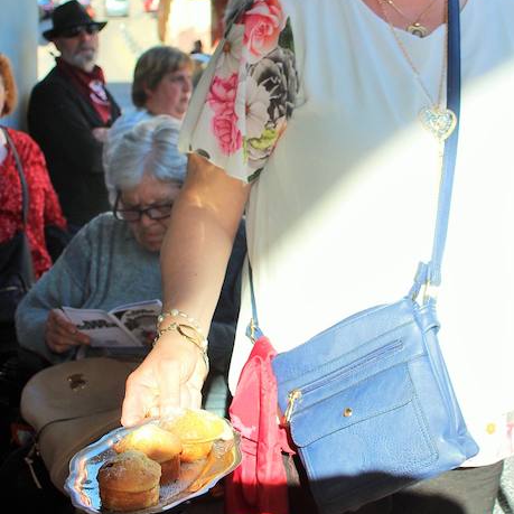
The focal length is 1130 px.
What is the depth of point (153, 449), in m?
1.452
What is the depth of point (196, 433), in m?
1.485
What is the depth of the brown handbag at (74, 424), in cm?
265.6
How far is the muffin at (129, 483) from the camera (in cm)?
142.5
